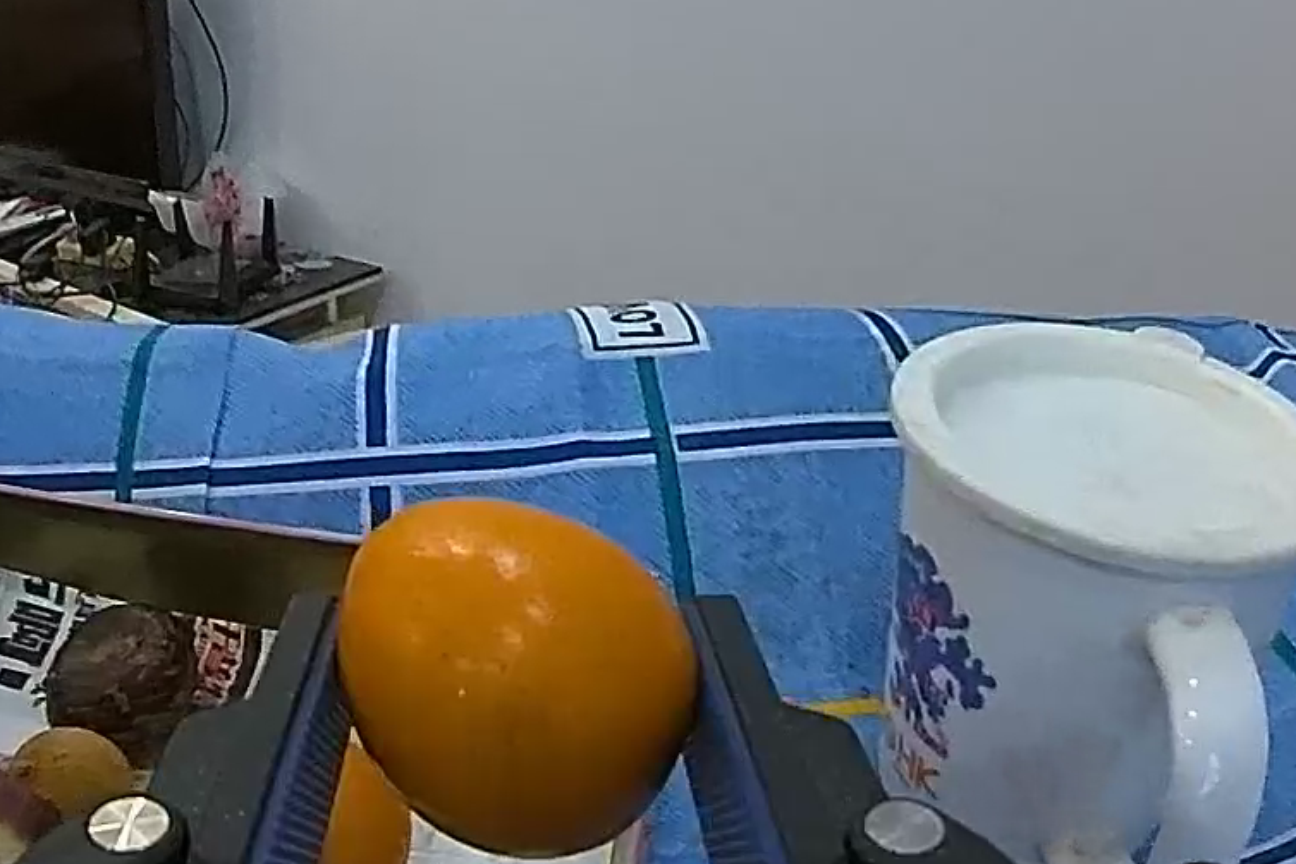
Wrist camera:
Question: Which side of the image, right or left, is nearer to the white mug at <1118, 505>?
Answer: Right.

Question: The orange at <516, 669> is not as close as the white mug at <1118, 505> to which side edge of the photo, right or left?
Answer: Right.

